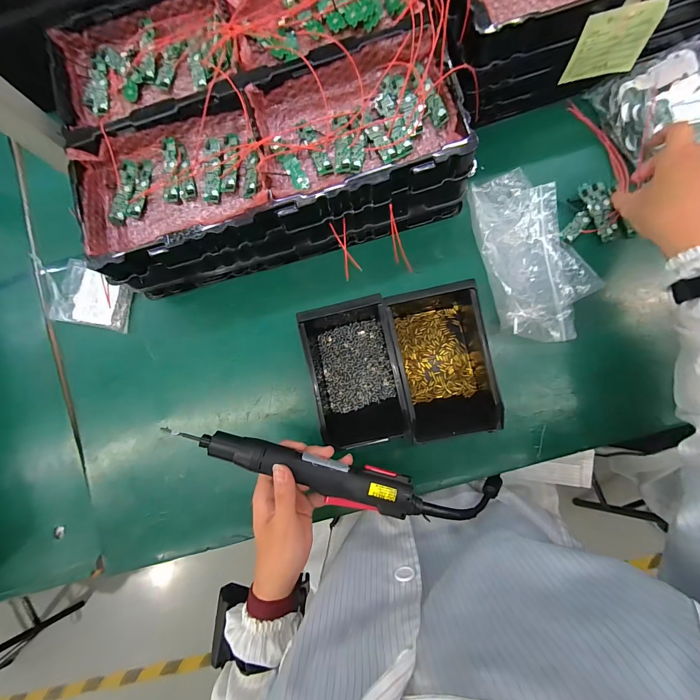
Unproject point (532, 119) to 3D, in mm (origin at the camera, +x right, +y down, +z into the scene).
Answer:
(257, -325, 461)

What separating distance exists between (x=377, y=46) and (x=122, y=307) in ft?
1.636

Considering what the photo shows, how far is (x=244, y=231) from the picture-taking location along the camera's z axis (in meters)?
0.391

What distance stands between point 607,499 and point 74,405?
1280 mm

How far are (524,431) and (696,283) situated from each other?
8.93 inches

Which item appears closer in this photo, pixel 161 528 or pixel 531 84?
pixel 531 84

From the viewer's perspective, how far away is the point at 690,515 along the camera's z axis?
0.251 metres

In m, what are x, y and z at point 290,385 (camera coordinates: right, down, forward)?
(-0.087, 0.051, 0.474)

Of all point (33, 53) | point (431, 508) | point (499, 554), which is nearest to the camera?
point (499, 554)

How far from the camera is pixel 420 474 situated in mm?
425

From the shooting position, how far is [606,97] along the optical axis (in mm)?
441

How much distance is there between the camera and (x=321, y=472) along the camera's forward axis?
1.119ft

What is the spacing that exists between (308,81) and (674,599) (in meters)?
0.576

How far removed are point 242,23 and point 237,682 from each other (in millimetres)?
759

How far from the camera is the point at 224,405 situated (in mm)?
479

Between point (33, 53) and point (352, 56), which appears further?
point (33, 53)

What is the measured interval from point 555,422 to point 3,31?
0.892m

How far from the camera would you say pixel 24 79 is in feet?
1.540

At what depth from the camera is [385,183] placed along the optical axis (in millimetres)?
369

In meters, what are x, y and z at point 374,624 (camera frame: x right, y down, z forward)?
(0.021, 0.234, 0.278)

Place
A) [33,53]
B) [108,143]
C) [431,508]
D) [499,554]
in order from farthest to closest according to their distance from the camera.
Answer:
[33,53] > [108,143] > [431,508] > [499,554]

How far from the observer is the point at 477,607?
0.239 m

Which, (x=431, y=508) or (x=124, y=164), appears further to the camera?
(x=124, y=164)
